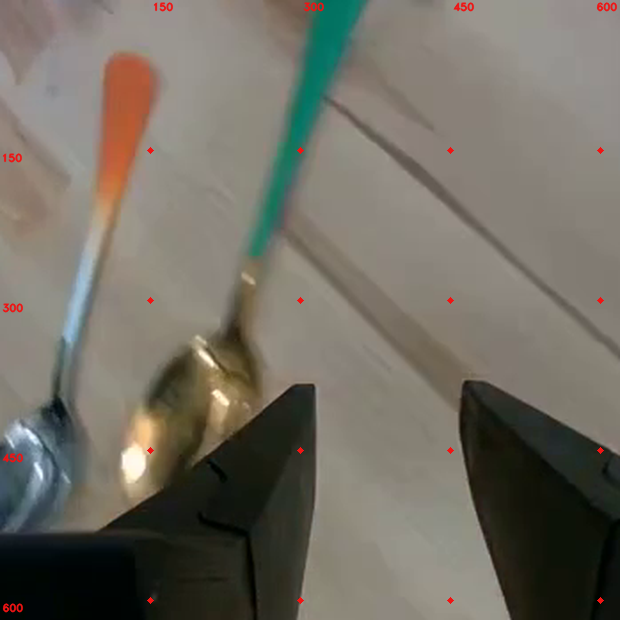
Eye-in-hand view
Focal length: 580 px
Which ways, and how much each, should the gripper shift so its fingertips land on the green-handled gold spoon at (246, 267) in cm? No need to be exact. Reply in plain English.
Approximately 5 cm to the left, 0 cm up and 10 cm forward.
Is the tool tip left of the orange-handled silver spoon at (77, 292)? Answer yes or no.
No.
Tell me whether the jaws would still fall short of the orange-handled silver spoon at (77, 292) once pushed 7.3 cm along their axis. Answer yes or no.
Yes.
